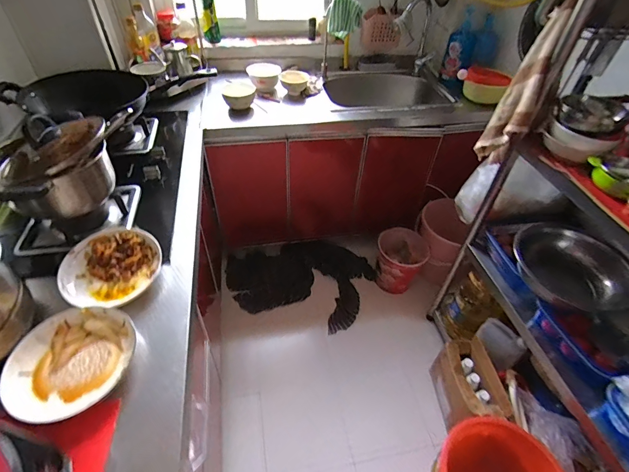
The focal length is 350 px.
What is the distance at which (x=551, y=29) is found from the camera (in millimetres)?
859

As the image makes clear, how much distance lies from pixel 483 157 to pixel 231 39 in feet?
4.122

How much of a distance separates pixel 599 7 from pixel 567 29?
381 millimetres

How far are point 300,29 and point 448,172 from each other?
3.280ft

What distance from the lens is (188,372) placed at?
641mm

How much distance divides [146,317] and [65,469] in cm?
31.7

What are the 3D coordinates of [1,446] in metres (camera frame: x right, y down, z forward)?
(-0.393, 0.264, 0.438)

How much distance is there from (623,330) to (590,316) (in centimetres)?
7.8

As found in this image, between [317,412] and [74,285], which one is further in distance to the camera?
[317,412]

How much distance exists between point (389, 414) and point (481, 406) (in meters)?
0.346

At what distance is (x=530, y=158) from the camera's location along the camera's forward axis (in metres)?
0.955

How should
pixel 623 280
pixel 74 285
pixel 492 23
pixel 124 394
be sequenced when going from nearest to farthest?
pixel 124 394 < pixel 74 285 < pixel 623 280 < pixel 492 23

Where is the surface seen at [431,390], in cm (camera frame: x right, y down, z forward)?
(46.1, 60.6, 136.9)

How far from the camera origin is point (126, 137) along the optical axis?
115.1 cm

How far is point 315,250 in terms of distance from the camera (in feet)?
6.098

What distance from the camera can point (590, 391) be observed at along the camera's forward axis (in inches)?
35.05

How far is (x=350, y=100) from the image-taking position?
1824 millimetres

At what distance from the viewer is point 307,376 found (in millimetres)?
1397

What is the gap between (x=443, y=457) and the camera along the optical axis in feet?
3.382

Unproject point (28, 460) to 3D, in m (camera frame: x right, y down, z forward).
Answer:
(-0.356, 0.279, 0.434)

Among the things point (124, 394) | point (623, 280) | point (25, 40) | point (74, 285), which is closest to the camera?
point (124, 394)

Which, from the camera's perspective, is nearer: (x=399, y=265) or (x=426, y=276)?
(x=399, y=265)

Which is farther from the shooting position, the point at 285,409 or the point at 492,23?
the point at 492,23
